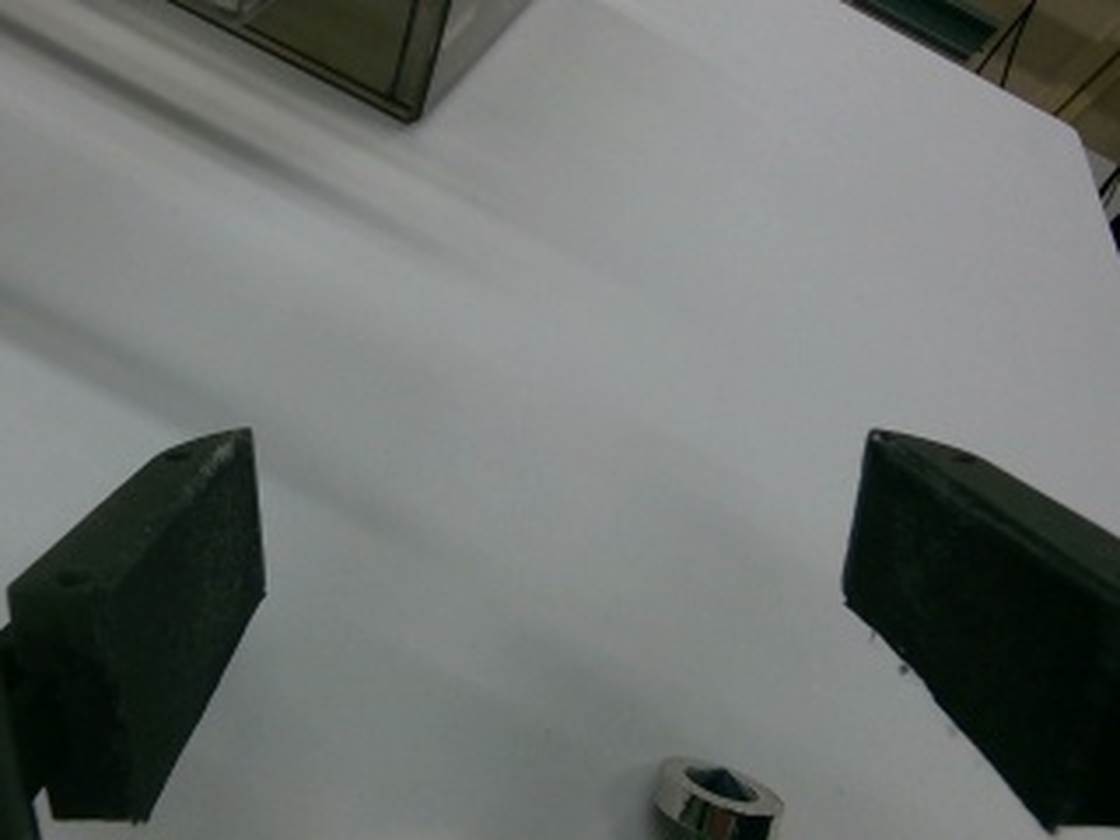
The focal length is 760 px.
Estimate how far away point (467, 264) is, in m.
0.18
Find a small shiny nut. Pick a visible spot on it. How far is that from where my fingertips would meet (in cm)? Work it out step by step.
Where the fingertips would meet: pixel (549, 463), depth: about 11.2 cm
Small shiny nut: pixel (715, 803), depth: about 10.5 cm
Forward = object depth - fingertip depth = 10.5 - 11.2 = -0.7 cm
Right of the fingertips: about 2.3 cm
Down from the fingertips: about 4.7 cm
Total distance = sqrt(forward^2 + right^2 + down^2) = sqrt((-0.7)^2 + 2.3^2 + 4.7^2) = 5.3 cm
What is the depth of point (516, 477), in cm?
14.6
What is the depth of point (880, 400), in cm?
19.5
